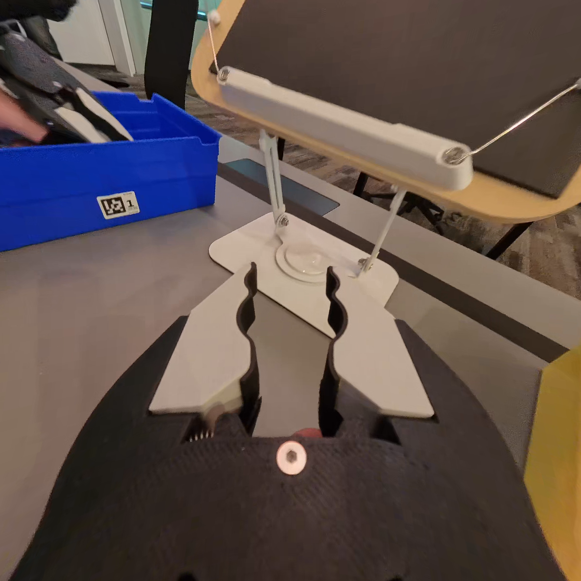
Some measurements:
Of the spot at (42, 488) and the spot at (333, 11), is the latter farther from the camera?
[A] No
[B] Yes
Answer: B
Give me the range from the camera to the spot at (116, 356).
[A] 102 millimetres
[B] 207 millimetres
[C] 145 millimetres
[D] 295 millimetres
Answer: B
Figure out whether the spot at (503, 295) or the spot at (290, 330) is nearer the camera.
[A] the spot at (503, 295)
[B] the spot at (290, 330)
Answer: B
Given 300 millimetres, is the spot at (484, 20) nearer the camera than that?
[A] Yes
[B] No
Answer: A
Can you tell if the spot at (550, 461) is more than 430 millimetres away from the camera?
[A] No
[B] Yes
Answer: A
